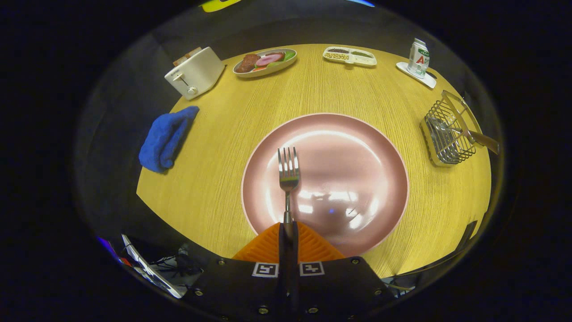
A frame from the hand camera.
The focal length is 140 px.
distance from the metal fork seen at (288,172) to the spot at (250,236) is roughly 11.5 cm
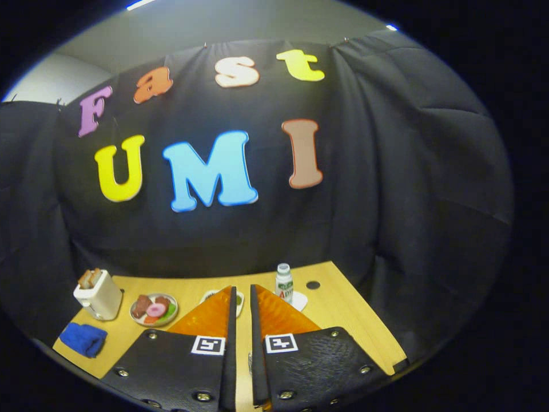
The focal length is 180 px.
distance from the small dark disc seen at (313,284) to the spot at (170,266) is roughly 60.2 cm
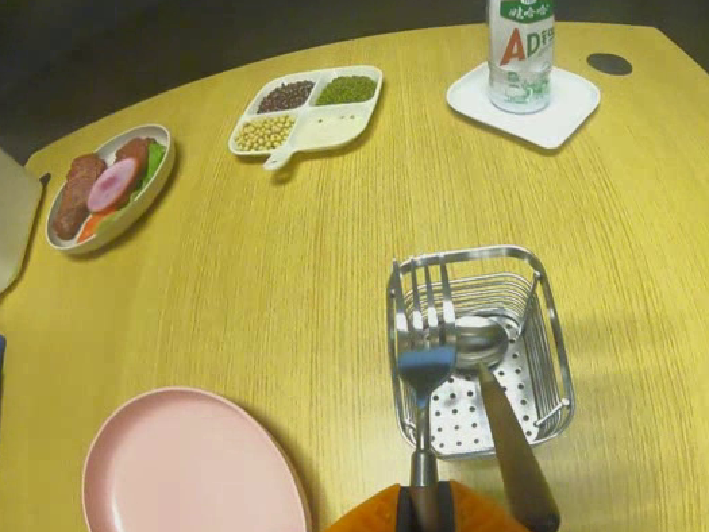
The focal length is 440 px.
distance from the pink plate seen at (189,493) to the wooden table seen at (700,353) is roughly 37.5 cm
